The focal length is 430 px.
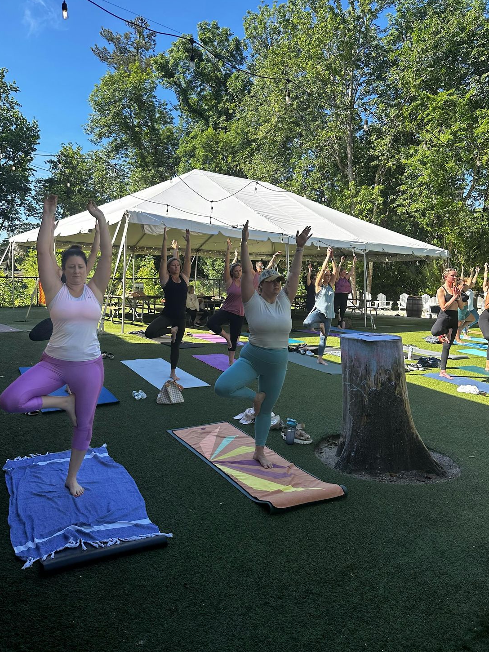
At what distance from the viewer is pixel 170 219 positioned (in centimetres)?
1030

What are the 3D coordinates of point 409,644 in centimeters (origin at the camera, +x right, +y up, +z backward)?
(71, -137, -191)

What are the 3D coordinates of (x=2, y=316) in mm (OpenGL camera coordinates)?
(-8104, 322, -14425)

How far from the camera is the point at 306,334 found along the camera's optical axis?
40.4 ft

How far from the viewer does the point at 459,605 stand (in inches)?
84.4

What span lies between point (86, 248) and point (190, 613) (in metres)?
17.3

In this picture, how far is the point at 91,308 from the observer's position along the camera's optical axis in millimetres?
2763

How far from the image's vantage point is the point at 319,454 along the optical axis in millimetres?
3999

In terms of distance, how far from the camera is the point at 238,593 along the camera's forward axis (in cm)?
216

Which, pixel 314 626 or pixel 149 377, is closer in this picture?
pixel 314 626

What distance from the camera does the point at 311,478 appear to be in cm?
340

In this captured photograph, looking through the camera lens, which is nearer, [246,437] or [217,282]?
[246,437]

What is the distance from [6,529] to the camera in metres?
2.60

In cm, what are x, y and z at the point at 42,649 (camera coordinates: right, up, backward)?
(-82, -131, -177)

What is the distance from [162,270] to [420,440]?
3.55 metres

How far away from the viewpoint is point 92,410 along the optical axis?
2.77 metres

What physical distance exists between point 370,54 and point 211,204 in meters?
17.3

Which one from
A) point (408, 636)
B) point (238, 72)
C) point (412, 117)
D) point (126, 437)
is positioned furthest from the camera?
point (238, 72)

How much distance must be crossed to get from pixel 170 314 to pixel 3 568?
3.83 m

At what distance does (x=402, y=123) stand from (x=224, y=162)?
12.0 meters

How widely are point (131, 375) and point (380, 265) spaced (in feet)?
67.6

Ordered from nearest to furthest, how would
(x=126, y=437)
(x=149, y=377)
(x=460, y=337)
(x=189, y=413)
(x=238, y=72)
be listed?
(x=126, y=437) → (x=189, y=413) → (x=149, y=377) → (x=460, y=337) → (x=238, y=72)

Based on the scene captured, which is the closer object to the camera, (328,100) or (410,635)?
(410,635)
